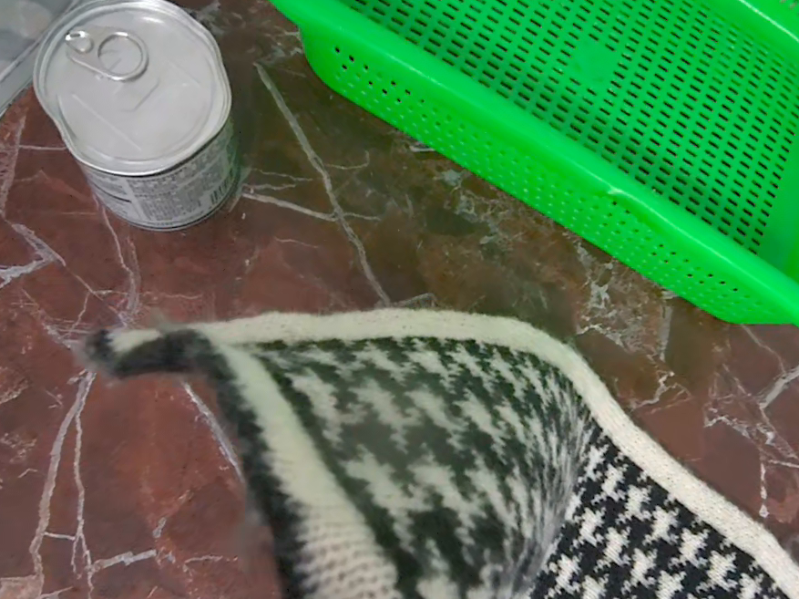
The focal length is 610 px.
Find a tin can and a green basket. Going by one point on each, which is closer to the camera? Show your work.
Tin can: at (131, 83), depth ≈ 25.4 cm
Green basket: at (690, 7), depth ≈ 39.3 cm
Compare the depths: 25.4 < 39.3
Answer: tin can
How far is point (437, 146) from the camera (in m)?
0.325
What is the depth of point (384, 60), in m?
0.238
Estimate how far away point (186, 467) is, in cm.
28.5
